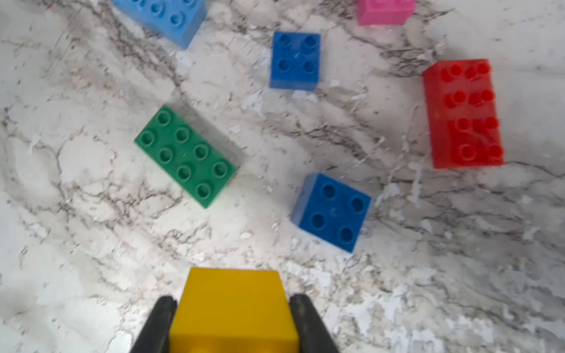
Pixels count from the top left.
Input: Camera distance of the point at [349, 351], in cm? Roughly is fine. Write numbers in words.
Output: twenty-three centimetres
Input: how far between the point at [483, 336] and the point at [515, 162]
[cm] Roughly is fine. Write numbers in words.
Output: ten centimetres
Input: need distance the point at [196, 3] to the point at [44, 186]
[cm] Roughly is fine. Write numbers in words.
Output: sixteen centimetres
Input: What is the true 3D distance from the point at [349, 351] to the point at [352, 302], in cm? Roughly is fine. Write numbers in words.
Output: three centimetres
Input: Give the depth of the point at [421, 105] relative to the camera. [cm] Roughly is fine. Write numbers in words.
Output: twenty-four centimetres
Input: Which object lies further away from the lens, the point at [196, 3] or the point at [483, 336]?
Output: the point at [483, 336]
Input: For this image, determine the depth of the point at [44, 186]. [cm] Roughly is fine. Write numbers in words.
Output: twenty centimetres
Input: How far is the point at [515, 162] from where the picture was taken, in cm? Roughly is fine. Write numbers in words.
Output: twenty-four centimetres
